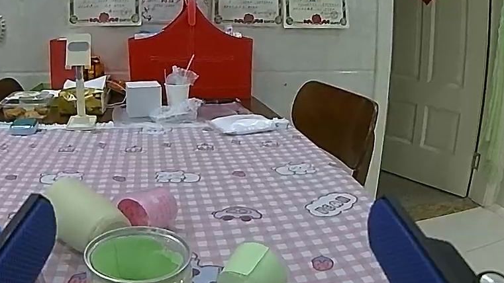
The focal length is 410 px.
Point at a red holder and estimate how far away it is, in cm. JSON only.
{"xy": [220, 63], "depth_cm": 133.4}
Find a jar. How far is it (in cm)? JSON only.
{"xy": [140, 270], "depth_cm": 25.4}
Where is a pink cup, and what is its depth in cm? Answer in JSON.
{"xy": [151, 207], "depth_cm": 47.6}
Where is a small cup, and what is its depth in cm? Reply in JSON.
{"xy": [253, 272], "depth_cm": 34.4}
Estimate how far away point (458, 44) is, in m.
2.020
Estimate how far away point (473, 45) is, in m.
1.942
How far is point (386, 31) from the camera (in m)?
1.618
